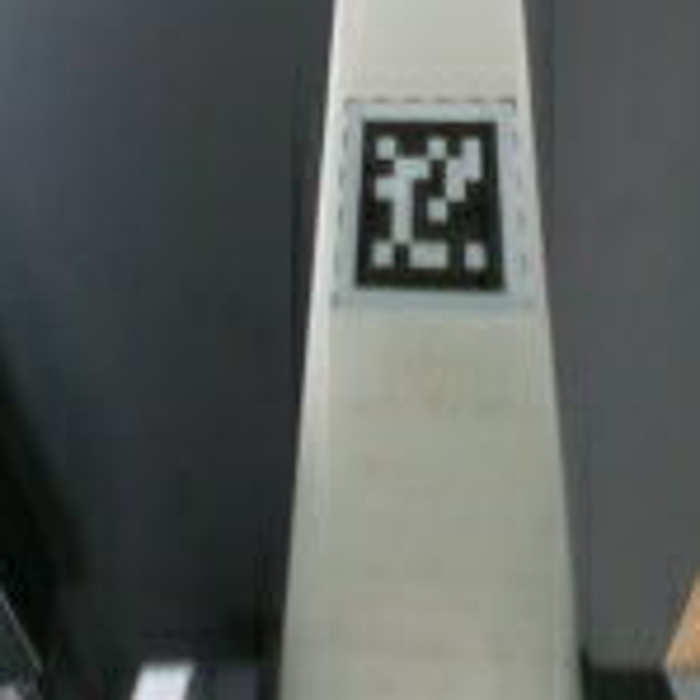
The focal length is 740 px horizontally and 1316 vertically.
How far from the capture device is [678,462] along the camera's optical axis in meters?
0.383

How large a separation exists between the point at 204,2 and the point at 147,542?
0.174m

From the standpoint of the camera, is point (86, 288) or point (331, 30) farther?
point (86, 288)

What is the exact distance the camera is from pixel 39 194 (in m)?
0.293

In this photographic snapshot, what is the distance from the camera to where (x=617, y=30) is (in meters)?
0.282

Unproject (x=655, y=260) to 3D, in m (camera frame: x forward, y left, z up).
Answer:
(0.328, -0.137, 0.023)

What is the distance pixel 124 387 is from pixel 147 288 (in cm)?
3.5

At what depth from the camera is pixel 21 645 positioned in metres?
0.351

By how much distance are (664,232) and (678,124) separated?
0.104 ft

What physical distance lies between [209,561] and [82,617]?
0.231ft

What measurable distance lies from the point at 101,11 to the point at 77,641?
8.50 inches

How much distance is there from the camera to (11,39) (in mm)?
267

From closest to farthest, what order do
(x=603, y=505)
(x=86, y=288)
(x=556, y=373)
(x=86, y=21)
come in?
(x=86, y=21), (x=86, y=288), (x=556, y=373), (x=603, y=505)

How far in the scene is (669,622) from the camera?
0.439m

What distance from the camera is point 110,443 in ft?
1.145

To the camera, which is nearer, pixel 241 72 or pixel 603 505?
pixel 241 72

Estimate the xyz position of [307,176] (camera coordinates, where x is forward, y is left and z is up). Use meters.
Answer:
(0.298, 0.017, 0.039)

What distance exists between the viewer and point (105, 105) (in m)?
0.280

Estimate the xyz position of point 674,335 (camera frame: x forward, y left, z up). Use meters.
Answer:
(0.347, -0.153, 0.004)

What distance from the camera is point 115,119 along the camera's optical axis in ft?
0.927

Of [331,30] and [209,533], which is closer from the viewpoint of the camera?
[331,30]

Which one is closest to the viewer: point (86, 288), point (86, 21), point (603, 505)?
point (86, 21)

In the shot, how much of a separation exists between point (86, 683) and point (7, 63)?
0.222 meters
